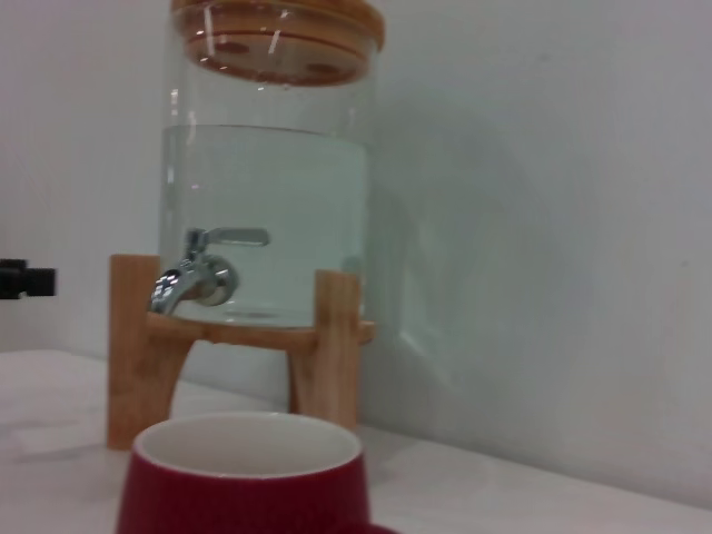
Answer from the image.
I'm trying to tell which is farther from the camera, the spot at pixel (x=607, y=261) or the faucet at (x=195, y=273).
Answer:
spot at pixel (x=607, y=261)
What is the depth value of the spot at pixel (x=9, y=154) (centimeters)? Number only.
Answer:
93.4
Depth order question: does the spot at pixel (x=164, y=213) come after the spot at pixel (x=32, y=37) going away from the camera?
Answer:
No.
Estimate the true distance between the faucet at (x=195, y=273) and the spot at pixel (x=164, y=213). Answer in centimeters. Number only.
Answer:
7.8
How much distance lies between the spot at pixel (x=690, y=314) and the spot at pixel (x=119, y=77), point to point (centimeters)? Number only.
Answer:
66.0
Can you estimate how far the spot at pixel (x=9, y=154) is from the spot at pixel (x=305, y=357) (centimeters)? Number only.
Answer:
69.3
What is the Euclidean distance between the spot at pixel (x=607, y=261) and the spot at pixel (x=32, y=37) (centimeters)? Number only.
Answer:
79.4
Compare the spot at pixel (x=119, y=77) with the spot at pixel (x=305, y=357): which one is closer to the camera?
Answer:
spot at pixel (x=305, y=357)
